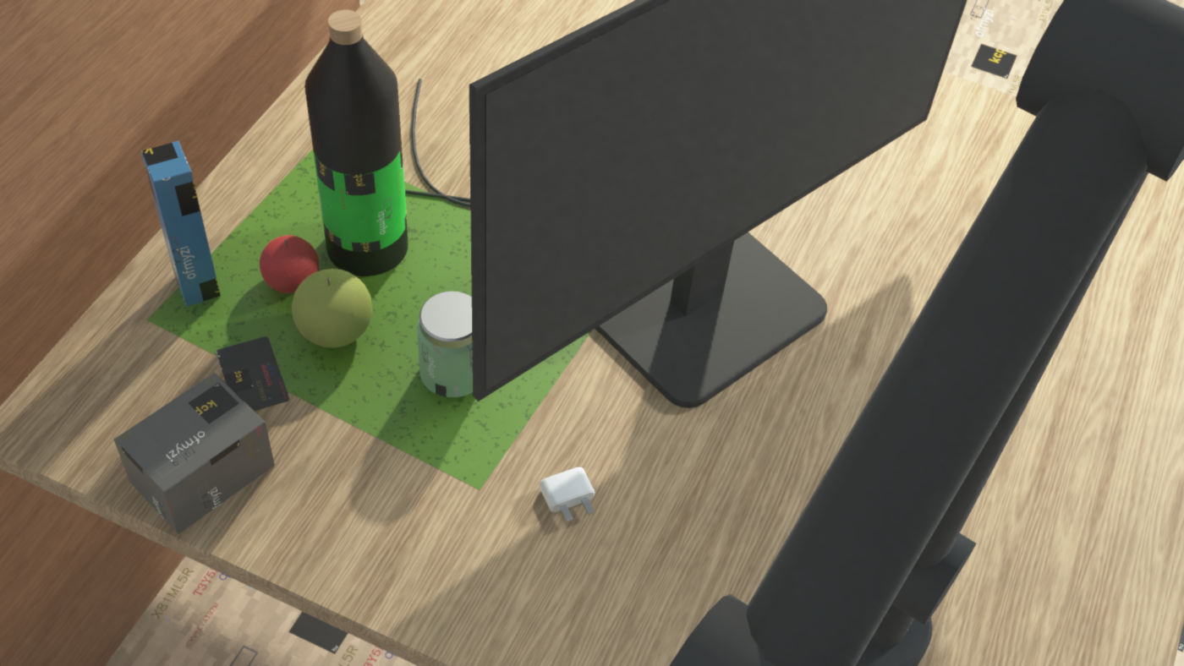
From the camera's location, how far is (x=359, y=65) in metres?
1.31

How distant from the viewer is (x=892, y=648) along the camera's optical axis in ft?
4.07

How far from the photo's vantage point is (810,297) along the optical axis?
1.51m

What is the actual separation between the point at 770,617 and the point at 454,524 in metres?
0.67

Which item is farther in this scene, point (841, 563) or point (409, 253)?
point (409, 253)

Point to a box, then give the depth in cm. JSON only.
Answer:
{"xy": [195, 452], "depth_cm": 127.4}

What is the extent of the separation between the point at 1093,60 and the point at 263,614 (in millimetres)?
1829

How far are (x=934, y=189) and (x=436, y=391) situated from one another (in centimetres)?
63.8

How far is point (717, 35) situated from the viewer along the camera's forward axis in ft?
3.76

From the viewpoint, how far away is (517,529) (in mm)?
1331

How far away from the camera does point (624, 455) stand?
138.9 centimetres

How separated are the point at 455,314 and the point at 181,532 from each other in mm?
325

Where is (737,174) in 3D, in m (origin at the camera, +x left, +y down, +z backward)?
(-0.136, -0.149, -1.331)

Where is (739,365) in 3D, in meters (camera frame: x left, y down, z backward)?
(-0.152, 0.033, -1.452)

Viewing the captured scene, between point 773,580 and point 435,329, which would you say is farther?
point 435,329

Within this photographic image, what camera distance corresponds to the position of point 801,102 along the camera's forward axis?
1322mm

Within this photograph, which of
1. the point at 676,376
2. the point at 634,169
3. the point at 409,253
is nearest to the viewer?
the point at 634,169

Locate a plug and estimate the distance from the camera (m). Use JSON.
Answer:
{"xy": [567, 492], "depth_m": 1.340}

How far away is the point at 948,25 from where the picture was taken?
1427mm
